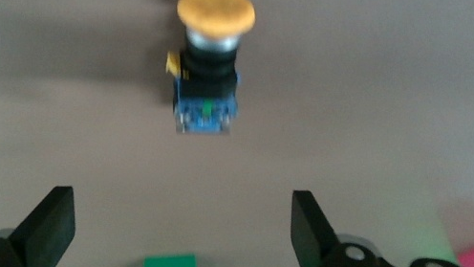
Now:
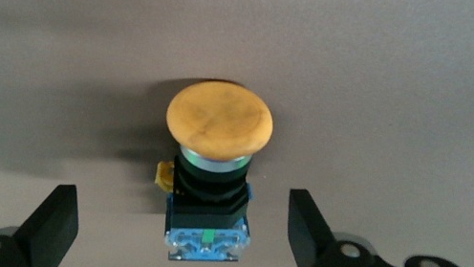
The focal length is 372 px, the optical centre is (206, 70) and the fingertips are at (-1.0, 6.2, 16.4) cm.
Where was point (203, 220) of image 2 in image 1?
[203, 93]
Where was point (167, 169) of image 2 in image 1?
[175, 58]
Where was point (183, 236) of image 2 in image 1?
[187, 109]
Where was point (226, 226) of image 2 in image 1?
[220, 96]
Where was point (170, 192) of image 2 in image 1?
[177, 74]
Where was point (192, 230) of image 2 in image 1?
[195, 101]
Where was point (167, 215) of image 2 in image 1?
[175, 95]
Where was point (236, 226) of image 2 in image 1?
[228, 96]
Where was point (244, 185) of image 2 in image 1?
[233, 69]
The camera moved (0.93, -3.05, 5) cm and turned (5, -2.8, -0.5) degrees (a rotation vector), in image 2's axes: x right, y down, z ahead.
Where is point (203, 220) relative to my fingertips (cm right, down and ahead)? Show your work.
In image 1: (203, 93)
Lens distortion: small
Without the rotation = (203, 93) rotated by (-5, 2.8, 0.5) degrees = (221, 126)
Parallax in y = 126 - 220 = -94 px
Pixels from centre = 126 - 70 = 56 px
Depth = (focal length * move down - pixels from centre * move ahead) / parallax = (372 * (-3.05) - 56 * 5) / (-94) = (-1134.6 - 280) / (-94) = -1414.6 / (-94) = 15.0 cm
Right of the camera = (x - centre x) * depth / focal length = (203 - 206) * 15.0 / 372 = -0.1 cm
Down from the camera = (y - centre y) * depth / focal length = (220 - 70) * 15.0 / 372 = 6.0 cm
Offset = (right, down, depth) - fingertips = (-0.1, 6.0, 15.0) - (-1.0, 6.2, 16.4) = (0.9, -0.2, -1.4) cm
Between the fingers? yes
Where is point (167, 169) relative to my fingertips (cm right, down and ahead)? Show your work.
In image 1: (175, 58)
Lens distortion: small
Without the rotation = (175, 58) rotated by (-5, 2.8, 0.5) degrees = (193, 90)
Parallax in y = 90 - 169 = -79 px
Pixels from centre = 90 - 70 = 20 px
Depth = (focal length * move down - pixels from centre * move ahead) / parallax = (372 * (-3.05) - 20 * 5) / (-79) = (-1134.6 - 100) / (-79) = -1234.6 / (-79) = 15.6 cm
Right of the camera = (x - centre x) * depth / focal length = (167 - 206) * 15.6 / 372 = -1.6 cm
Down from the camera = (y - centre y) * depth / focal length = (169 - 70) * 15.6 / 372 = 4.2 cm
Offset = (right, down, depth) - fingertips = (-1.6, 4.2, 15.6) - (-1.0, 6.2, 16.4) = (-0.6, -2.0, -0.8) cm
Between the fingers? no
